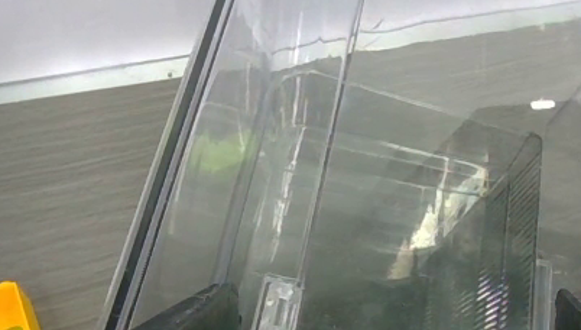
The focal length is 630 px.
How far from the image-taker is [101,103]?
54.7 cm

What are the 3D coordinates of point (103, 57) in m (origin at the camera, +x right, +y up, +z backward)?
(-0.150, 0.087, -0.563)

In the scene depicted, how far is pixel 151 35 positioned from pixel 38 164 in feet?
0.448

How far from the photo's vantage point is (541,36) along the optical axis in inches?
11.47

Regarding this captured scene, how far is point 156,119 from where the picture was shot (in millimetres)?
544

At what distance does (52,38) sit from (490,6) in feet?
1.218

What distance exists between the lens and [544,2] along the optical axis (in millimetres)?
273

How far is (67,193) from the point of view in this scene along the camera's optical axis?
51.0 centimetres

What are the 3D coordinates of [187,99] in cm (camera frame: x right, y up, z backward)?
(-2.7, 1.7, -17.8)

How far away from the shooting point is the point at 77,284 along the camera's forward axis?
47.8cm

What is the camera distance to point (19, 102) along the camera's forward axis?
54.2cm

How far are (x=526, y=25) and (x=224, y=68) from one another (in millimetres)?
162

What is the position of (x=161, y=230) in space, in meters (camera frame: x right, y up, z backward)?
(-0.032, -0.017, -0.165)

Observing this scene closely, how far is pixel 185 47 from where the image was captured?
57.5cm

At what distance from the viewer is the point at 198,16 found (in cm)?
54.9

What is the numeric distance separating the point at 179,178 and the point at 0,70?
0.426 metres
